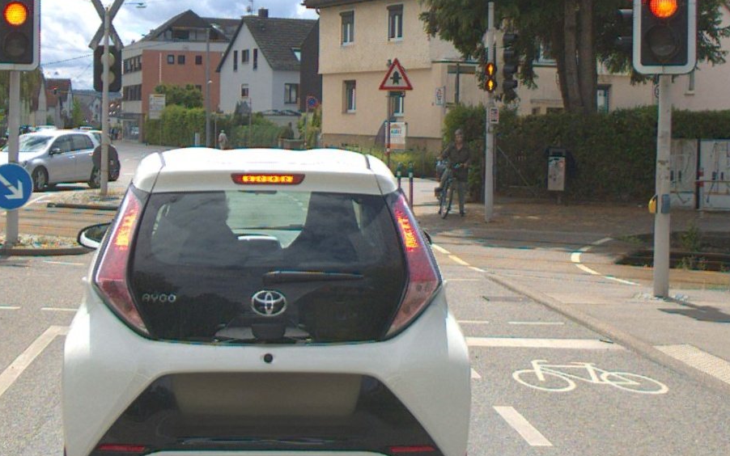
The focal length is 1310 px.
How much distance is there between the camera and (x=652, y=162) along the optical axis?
2777 cm

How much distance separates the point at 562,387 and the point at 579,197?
20119mm

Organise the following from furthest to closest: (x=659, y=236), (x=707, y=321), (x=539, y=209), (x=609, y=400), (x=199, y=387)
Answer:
(x=539, y=209)
(x=659, y=236)
(x=707, y=321)
(x=609, y=400)
(x=199, y=387)

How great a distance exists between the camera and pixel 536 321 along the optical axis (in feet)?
39.4

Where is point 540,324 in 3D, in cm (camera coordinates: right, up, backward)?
(155, -81, -1188)

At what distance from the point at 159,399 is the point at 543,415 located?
3.26m

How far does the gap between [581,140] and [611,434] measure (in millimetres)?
21418

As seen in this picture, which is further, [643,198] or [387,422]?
[643,198]

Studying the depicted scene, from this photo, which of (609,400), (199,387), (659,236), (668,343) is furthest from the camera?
(659,236)

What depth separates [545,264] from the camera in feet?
61.1

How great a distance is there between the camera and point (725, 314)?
12521mm

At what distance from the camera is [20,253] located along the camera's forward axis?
16.3 meters

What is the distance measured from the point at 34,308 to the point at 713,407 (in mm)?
6157

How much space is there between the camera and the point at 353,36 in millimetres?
56021

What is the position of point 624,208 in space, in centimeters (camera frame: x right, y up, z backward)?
(536, 42, -2761)

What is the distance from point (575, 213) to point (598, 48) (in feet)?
18.9

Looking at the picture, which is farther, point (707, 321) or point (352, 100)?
point (352, 100)

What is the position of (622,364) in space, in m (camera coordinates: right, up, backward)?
(1.84, -0.92, -9.65)

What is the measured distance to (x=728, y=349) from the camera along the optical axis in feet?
33.5

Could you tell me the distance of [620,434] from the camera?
290 inches

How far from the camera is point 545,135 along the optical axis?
93.5ft

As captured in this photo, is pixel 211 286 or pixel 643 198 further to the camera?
pixel 643 198

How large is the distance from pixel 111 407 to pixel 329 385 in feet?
2.73
